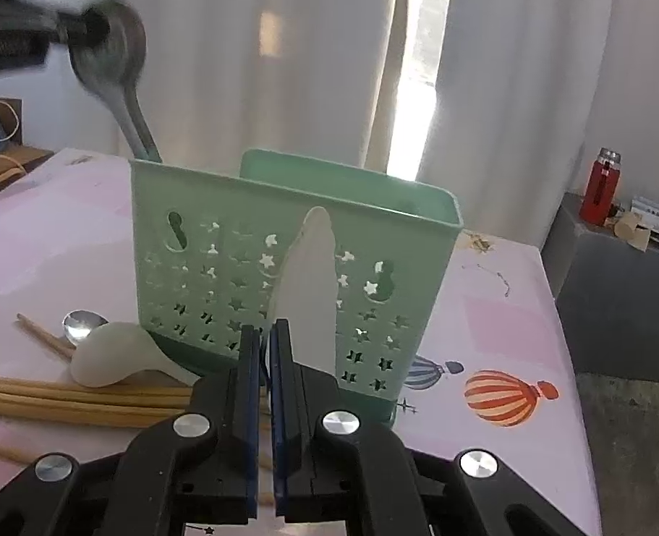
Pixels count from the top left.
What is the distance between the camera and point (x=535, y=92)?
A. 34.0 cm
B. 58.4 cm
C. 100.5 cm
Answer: C
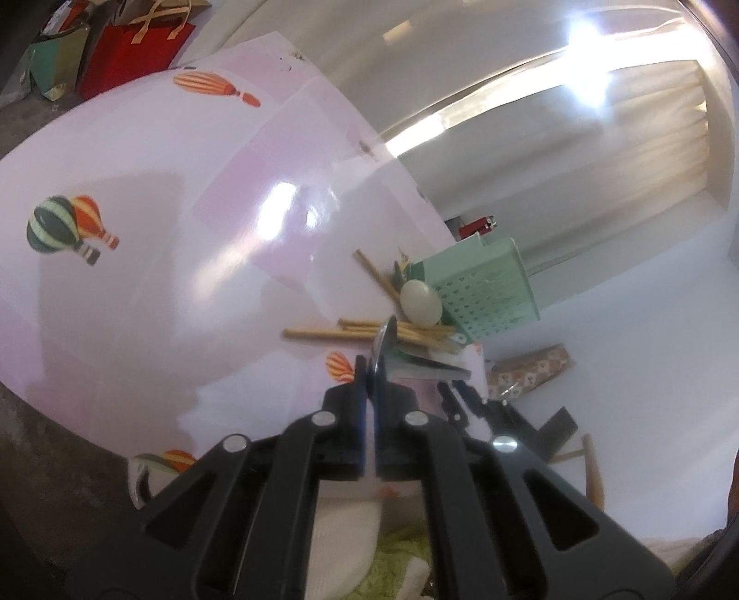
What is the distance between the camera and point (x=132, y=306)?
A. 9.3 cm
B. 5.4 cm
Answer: A
